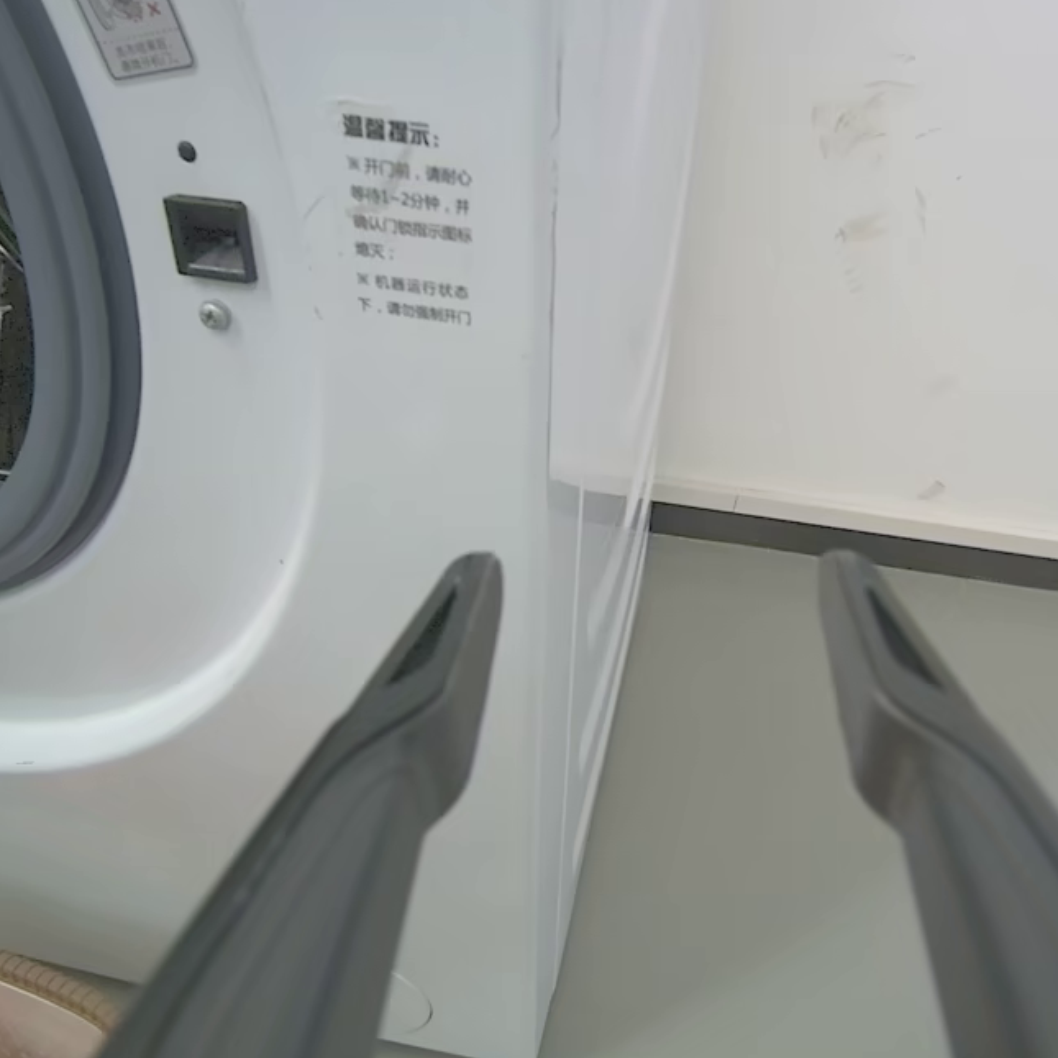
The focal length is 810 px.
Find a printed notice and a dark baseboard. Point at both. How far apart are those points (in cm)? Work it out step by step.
Printed notice: pixel (409, 189), depth ≈ 19.1 cm
Dark baseboard: pixel (678, 520), depth ≈ 97.5 cm
Offset in the image plane ≈ 11.4 cm
Depth offset = 97.5 - 19.1 = 78.4 cm
Straight-line distance = √(offset in the image plane² + depth offset²) = √(11.4² + 78.4²) = 79.2 cm
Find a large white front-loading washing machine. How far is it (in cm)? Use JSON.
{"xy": [138, 255], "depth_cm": 23.1}
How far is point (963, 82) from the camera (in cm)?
68.5
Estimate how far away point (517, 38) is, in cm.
17.1
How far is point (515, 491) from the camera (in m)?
0.235
